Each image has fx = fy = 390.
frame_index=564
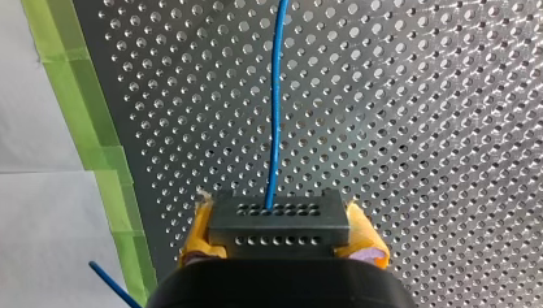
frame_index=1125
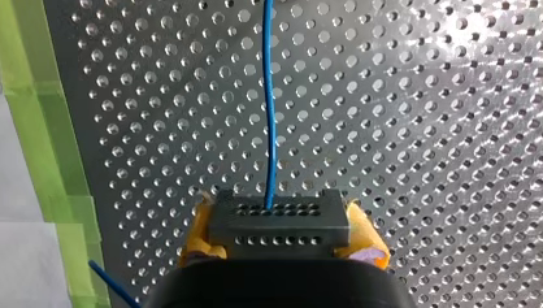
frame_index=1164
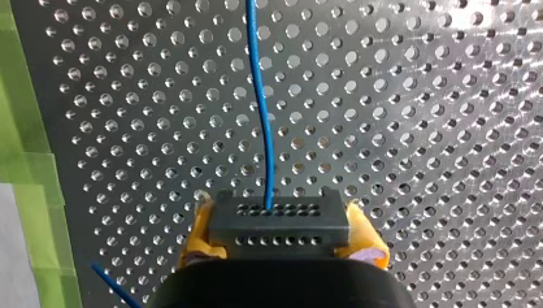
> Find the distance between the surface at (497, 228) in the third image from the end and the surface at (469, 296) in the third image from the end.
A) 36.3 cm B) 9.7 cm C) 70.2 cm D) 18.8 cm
B
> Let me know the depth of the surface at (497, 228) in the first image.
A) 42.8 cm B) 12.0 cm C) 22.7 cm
A
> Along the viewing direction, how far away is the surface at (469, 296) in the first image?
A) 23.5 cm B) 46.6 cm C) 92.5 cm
B
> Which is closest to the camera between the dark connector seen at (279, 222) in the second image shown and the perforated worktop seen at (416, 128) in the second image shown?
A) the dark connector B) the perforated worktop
A
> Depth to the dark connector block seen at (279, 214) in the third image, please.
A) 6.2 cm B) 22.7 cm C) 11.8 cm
C
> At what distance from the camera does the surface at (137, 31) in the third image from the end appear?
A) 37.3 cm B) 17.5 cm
A
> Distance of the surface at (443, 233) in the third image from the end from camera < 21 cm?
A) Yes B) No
B
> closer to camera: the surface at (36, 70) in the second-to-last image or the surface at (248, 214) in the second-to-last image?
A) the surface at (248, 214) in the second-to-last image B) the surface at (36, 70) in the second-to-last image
A
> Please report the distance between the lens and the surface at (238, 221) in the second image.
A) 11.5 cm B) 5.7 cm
A
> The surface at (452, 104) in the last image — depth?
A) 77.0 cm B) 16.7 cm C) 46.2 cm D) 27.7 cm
D
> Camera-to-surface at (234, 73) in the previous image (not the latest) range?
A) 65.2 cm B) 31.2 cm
B
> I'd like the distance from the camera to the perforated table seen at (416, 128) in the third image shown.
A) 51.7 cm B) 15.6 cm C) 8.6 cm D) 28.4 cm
D
